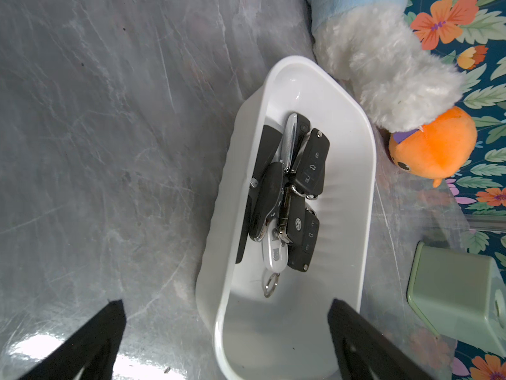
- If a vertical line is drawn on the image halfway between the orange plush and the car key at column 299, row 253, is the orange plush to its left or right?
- right
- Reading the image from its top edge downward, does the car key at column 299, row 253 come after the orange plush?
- yes
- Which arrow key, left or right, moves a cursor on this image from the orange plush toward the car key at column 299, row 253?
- left
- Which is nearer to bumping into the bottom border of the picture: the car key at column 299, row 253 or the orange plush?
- the car key
